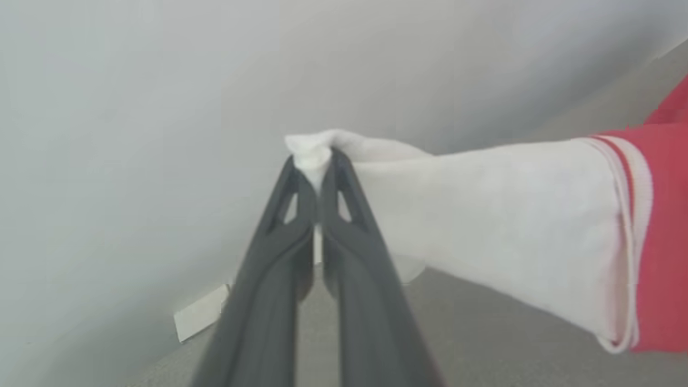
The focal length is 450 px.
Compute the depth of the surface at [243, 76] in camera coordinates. 41.9 cm
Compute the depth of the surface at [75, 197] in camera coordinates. 46.3 cm
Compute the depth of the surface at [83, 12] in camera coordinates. 32.1 cm
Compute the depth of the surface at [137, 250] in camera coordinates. 56.3 cm
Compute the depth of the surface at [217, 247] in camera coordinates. 61.3 cm
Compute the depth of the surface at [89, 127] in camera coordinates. 40.5 cm
